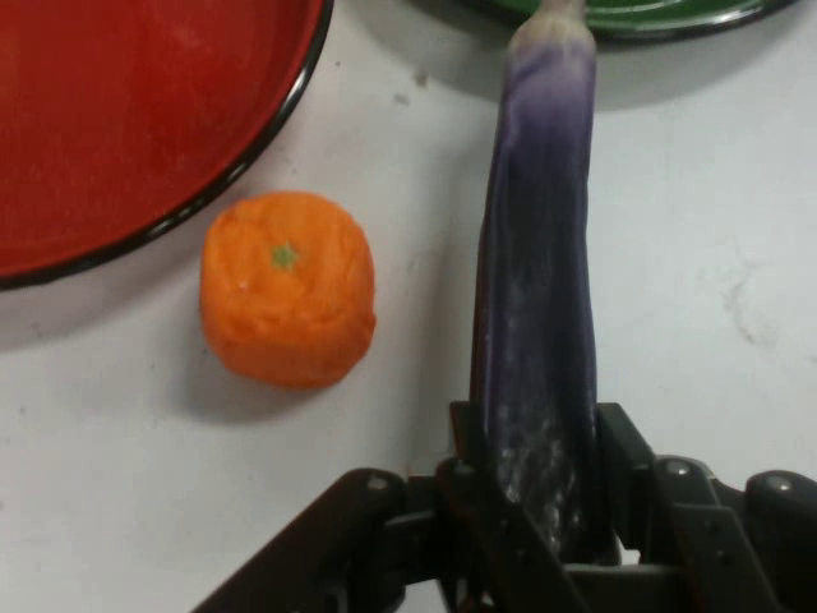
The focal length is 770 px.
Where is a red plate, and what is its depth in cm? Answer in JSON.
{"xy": [141, 105], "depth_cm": 30.0}
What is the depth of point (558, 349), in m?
0.182
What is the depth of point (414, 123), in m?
0.297
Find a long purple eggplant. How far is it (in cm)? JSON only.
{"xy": [534, 345], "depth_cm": 18.2}
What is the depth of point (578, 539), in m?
0.160
